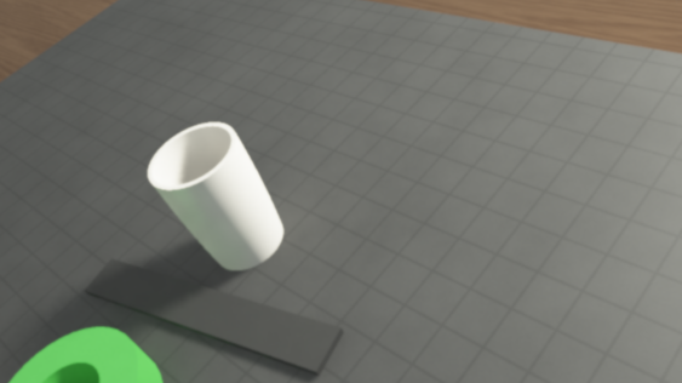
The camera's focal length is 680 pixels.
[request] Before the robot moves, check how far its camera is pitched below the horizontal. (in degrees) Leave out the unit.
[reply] 41
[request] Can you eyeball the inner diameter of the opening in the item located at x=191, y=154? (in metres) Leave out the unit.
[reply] 0.037
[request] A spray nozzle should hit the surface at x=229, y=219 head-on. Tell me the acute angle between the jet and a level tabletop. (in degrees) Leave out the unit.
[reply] 3
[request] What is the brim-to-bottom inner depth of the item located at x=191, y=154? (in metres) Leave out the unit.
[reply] 0.054
